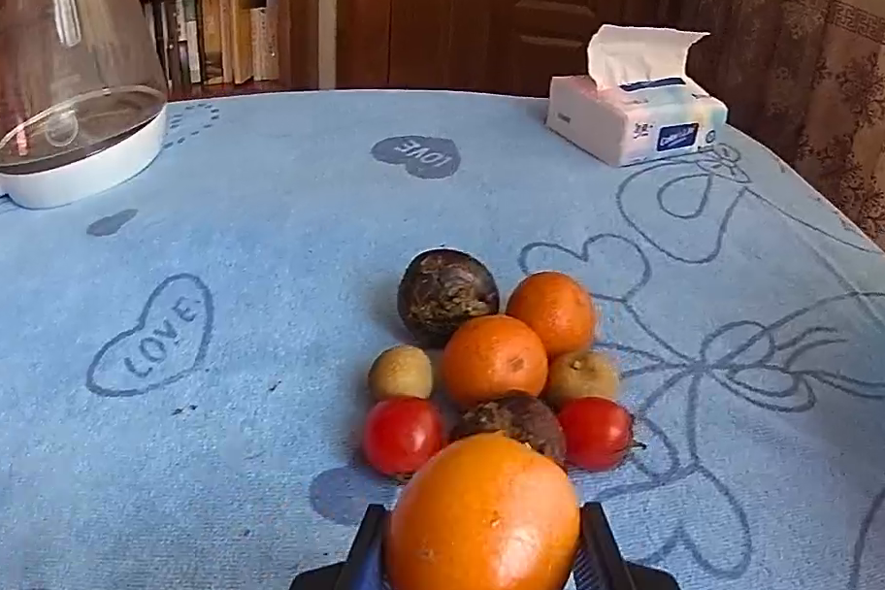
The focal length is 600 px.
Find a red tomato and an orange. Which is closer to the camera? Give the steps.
Red tomato: at (406, 429), depth ≈ 19.7 cm
Orange: at (481, 530), depth ≈ 9.7 cm
Comparison: 9.7 < 19.7
Closer: orange
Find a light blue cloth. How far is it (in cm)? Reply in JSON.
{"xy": [61, 433], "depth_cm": 19.9}
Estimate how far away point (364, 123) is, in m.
0.441
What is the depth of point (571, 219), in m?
0.348
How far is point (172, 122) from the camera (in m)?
0.431
